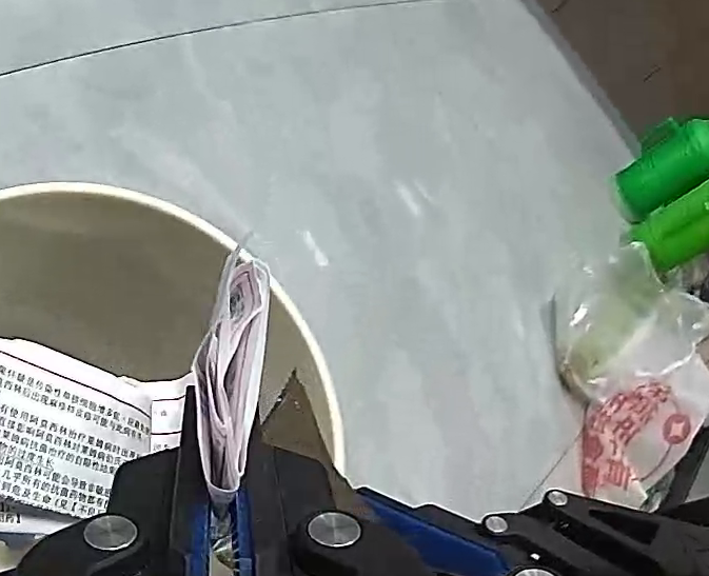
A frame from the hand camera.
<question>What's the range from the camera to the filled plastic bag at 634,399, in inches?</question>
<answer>41.1 inches.</answer>
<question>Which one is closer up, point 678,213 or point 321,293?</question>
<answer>Point 321,293.</answer>
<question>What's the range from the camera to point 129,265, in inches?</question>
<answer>10.7 inches.</answer>
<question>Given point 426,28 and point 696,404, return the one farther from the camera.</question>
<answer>Point 426,28.</answer>
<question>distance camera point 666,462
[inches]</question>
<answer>39.0 inches.</answer>
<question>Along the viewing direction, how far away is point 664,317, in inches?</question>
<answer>44.6 inches.</answer>
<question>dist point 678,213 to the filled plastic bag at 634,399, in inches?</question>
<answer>19.0 inches.</answer>
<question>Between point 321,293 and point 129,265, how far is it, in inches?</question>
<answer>24.7 inches.</answer>
